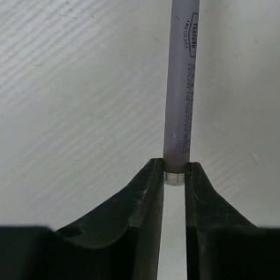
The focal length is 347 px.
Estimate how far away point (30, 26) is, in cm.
16.5
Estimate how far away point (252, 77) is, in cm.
17.8
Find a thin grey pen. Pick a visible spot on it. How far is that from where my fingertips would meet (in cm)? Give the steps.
Where the fingertips would meet: at (173, 167), depth ≈ 14.9 cm
Thin grey pen: at (182, 61), depth ≈ 13.8 cm
Forward = object depth − fingertip depth = 13.8 − 14.9 = -1.1 cm
Right of the fingertips ≈ 0.4 cm
Down from the fingertips ≈ -4.4 cm
Straight-line distance = √(forward² + right² + down²) = √((-1.1)² + 0.4² + (-4.4)²) = 4.6 cm
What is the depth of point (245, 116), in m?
0.184
